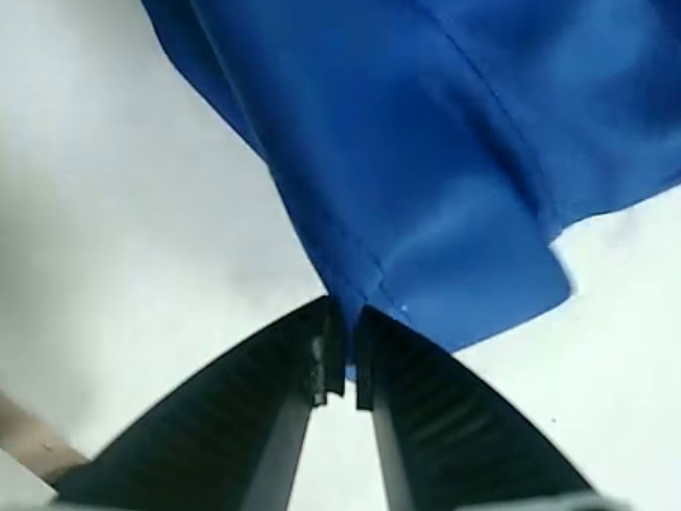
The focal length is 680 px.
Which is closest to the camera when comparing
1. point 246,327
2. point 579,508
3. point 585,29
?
point 579,508

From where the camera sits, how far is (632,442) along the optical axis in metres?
0.213

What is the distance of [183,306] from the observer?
0.188m

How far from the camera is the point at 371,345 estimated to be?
0.128 m

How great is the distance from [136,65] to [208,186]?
33 millimetres

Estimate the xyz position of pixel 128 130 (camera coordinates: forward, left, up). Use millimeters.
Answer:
(169, 52, 31)

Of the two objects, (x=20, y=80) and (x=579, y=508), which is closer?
(x=579, y=508)

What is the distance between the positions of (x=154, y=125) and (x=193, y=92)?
0.013 meters

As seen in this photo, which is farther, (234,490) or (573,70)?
(573,70)

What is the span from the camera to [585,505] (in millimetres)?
79

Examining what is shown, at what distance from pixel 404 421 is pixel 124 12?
11.5cm

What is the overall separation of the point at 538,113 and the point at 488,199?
0.025 m

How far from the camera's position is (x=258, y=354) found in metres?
0.118

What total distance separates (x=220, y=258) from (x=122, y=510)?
10.5 cm

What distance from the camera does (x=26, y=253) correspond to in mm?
180

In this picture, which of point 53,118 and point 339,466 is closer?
point 53,118

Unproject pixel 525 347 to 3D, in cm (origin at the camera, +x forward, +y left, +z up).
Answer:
(19.7, -5.4, -2.7)

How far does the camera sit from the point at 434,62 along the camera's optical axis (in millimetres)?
161

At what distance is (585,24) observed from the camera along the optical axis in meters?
0.160

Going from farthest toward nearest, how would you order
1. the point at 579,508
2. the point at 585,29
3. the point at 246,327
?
1. the point at 246,327
2. the point at 585,29
3. the point at 579,508

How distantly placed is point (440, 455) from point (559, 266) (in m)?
0.104

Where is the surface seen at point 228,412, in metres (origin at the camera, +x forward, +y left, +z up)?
(0.103, 0.016, -0.023)

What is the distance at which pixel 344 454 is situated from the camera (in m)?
0.208
